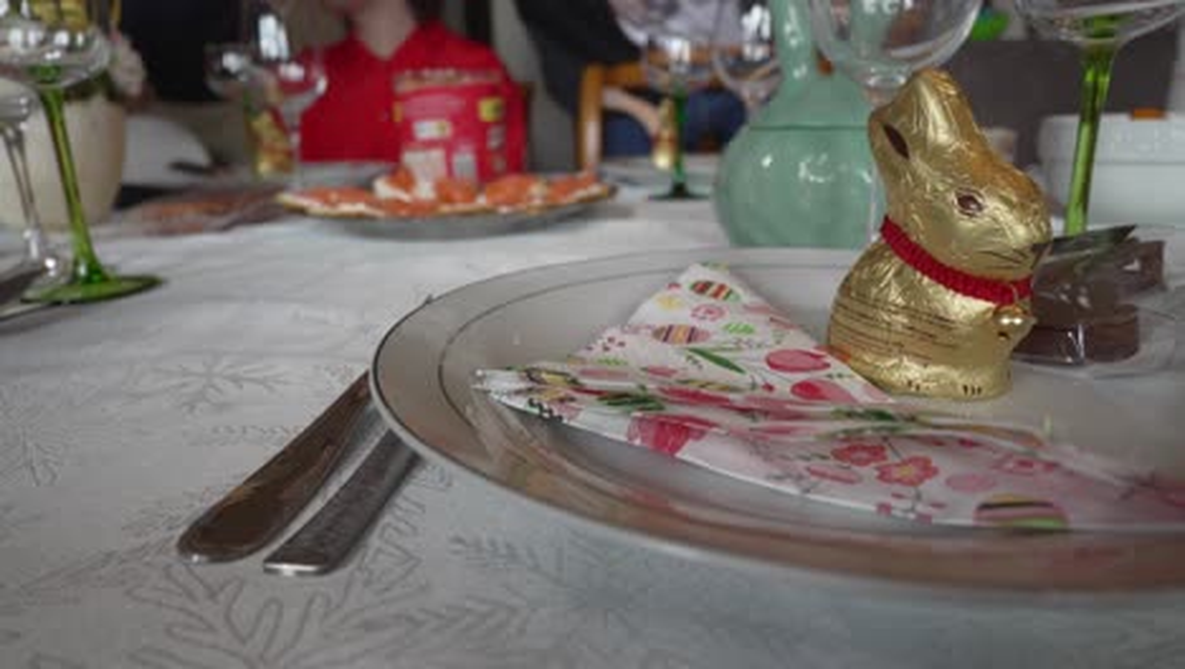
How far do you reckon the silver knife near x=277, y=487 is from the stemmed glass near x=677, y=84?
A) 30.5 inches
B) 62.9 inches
A
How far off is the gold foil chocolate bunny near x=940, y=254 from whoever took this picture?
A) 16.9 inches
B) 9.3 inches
A
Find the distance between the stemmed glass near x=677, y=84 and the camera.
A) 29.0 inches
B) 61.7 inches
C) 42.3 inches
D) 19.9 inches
C
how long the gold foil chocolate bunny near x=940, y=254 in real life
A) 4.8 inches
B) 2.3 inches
A
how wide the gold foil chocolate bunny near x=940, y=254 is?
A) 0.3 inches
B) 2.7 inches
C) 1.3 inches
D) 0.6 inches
B
